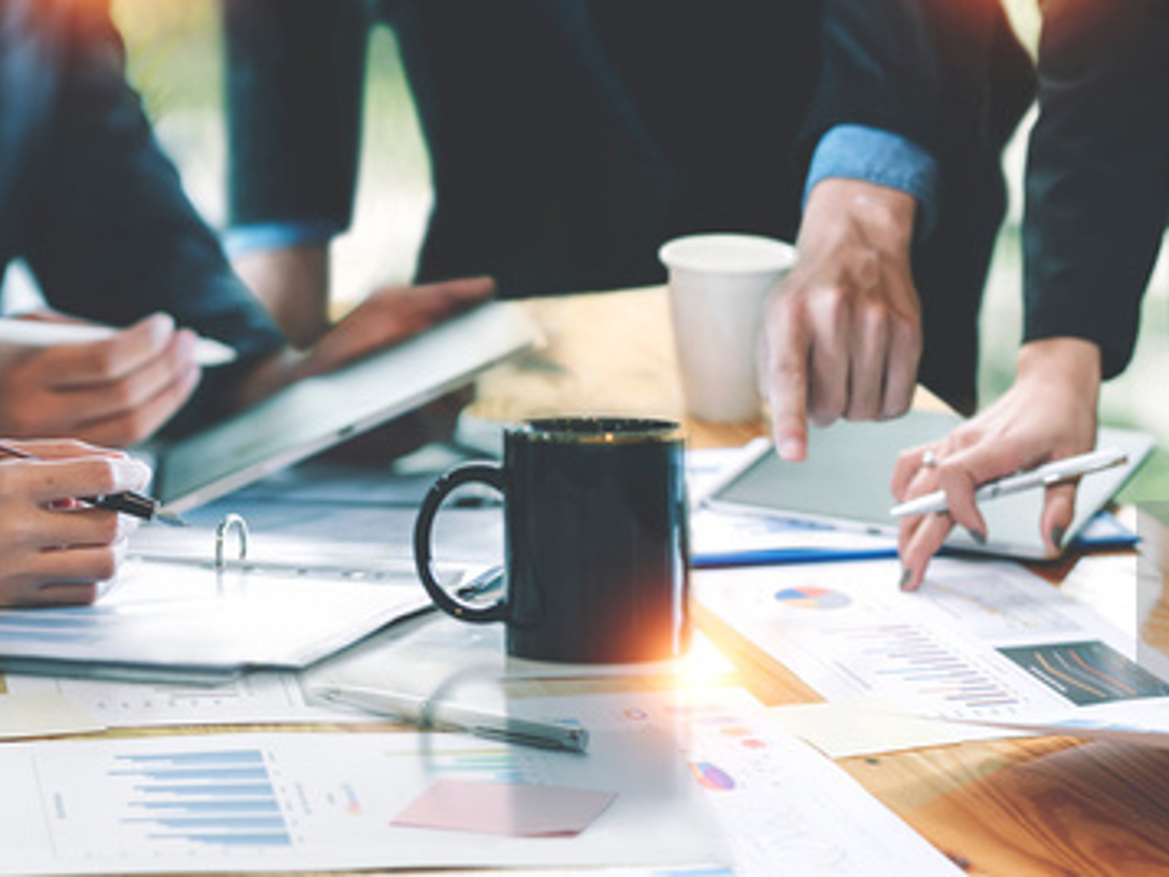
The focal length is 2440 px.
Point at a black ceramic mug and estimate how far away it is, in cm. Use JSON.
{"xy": [581, 541], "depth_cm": 88.5}
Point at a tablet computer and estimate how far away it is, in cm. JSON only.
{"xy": [869, 499], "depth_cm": 117.4}
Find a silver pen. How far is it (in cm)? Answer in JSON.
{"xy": [460, 718], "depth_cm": 81.6}
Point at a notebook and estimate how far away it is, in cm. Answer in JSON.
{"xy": [67, 633], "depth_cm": 91.5}
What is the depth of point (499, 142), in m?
1.760
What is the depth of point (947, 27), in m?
1.391
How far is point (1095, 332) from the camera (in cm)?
125.4
